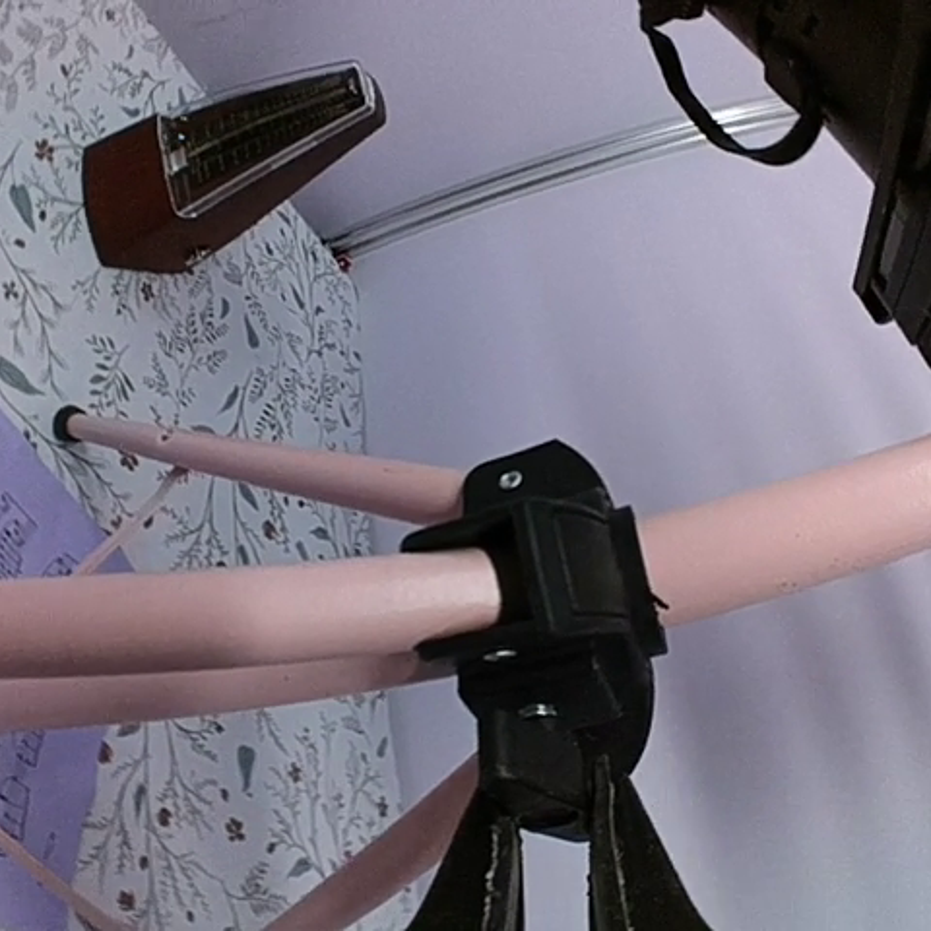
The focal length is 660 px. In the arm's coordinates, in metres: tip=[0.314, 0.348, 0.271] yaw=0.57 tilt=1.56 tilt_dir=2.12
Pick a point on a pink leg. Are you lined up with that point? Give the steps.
Pink leg: at (416, 842)
Where the gripper would land, going straight down: left of the image
Offset right in the image: about 0.022 m
Offset up in the image: about 0.010 m
Image right, in the arm's axes = (cos(yaw), sin(yaw)) = (cos(0.57), sin(0.57)) = (0.842, 0.540)
Image up, in the arm's axes = (-sin(yaw), cos(yaw)) = (-0.540, 0.842)
Move = offset right * image right + offset up * image up = 0.022 * (0.842, 0.540) + 0.010 * (-0.540, 0.842) = (0.013, 0.020) m
Goal = tip + move = (0.314, 0.348) + (0.013, 0.020) = (0.327, 0.368) m
Distance to move = sqrt(0.013^2 + 0.020^2) = 0.024 m
Lined up (within 0.02 m)? 0.024 >= 0.02, so no
